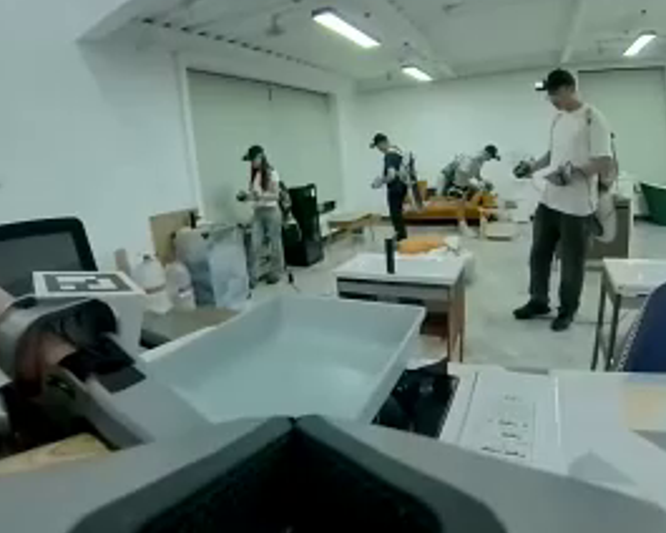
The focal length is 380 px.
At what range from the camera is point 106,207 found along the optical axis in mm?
2926

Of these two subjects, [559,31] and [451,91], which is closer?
[559,31]

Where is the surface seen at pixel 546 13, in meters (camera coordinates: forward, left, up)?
(3.429, -2.434, 2.726)

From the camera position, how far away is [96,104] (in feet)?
8.856

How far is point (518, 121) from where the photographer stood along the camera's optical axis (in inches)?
195.44

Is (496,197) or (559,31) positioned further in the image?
(496,197)

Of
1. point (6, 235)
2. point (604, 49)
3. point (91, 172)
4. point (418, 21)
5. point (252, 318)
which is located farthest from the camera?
point (604, 49)

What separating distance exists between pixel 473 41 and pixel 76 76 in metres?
4.597

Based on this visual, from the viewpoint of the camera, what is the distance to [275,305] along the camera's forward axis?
1.201 feet

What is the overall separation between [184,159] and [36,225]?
3032 mm

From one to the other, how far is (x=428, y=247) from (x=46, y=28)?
413.0 centimetres

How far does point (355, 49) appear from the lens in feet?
15.046

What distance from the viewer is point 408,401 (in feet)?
1.009

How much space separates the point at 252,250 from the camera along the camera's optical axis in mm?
3864

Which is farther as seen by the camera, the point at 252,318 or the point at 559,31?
the point at 559,31

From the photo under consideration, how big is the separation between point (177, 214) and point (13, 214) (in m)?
1.554

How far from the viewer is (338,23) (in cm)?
287.5

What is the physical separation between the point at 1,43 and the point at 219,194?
8.499ft

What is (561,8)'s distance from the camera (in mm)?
3264

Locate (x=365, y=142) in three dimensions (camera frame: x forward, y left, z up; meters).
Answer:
(5.890, -0.545, 1.992)

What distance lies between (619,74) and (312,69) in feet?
14.752

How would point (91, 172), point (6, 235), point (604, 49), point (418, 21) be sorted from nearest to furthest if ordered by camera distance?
point (6, 235), point (91, 172), point (418, 21), point (604, 49)

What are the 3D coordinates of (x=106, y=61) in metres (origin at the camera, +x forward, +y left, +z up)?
(2.700, 1.971, 1.790)
